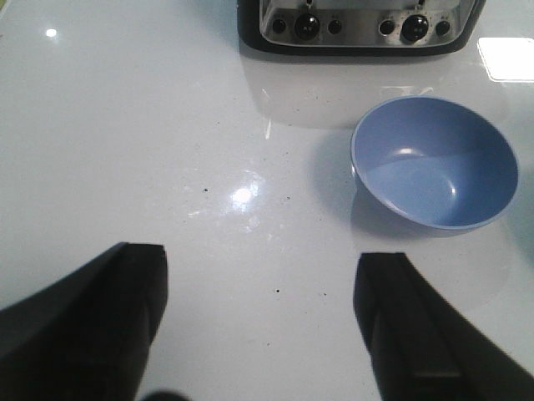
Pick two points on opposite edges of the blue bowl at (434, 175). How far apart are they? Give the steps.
Physical size: about 13.2 cm
Edges: (360, 121), (509, 203)
Apparent size = sqrt((509 - 360)^2 + (203 - 121)^2) = 170 px
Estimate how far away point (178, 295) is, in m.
0.329
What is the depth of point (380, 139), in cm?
38.7
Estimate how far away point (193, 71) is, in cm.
47.2
